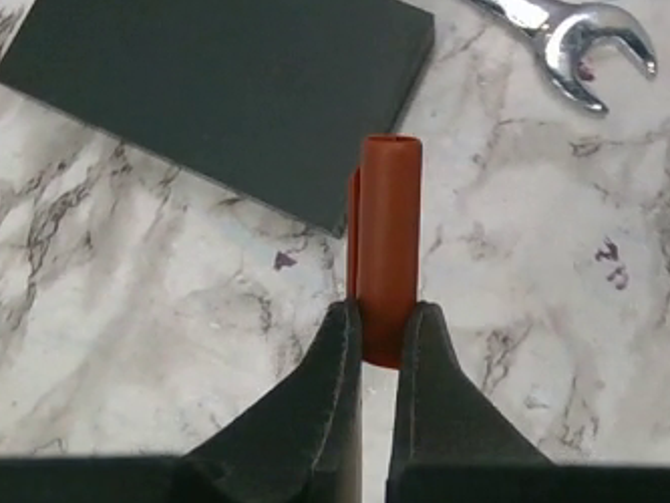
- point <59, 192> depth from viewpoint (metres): 0.36
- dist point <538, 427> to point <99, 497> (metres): 0.30
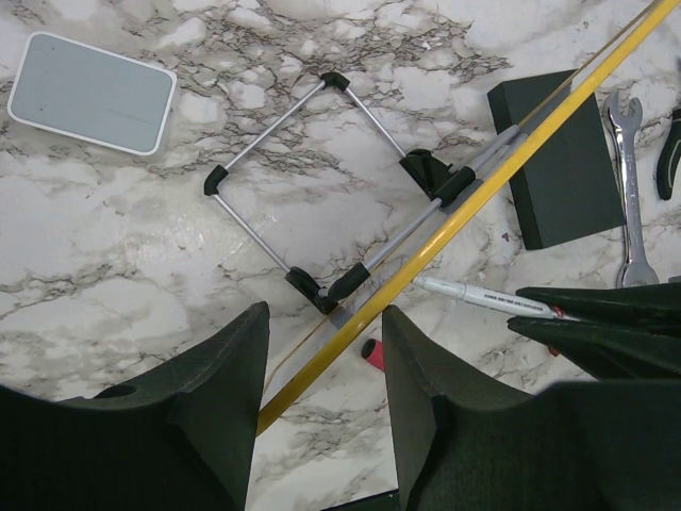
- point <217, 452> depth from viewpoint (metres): 0.09
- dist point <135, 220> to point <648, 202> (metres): 0.50
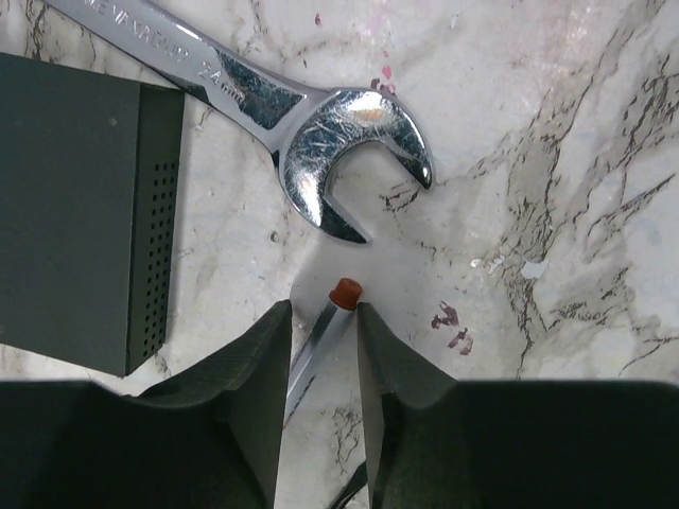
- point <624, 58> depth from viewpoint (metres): 0.12
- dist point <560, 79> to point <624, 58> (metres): 0.02
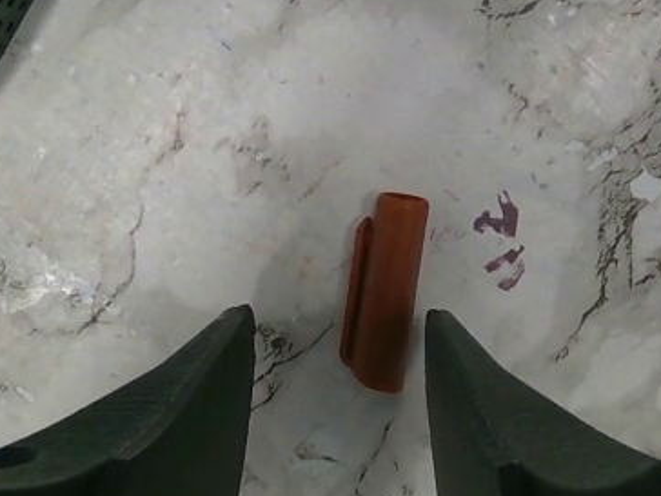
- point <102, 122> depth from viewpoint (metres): 0.15
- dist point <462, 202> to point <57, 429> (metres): 0.09
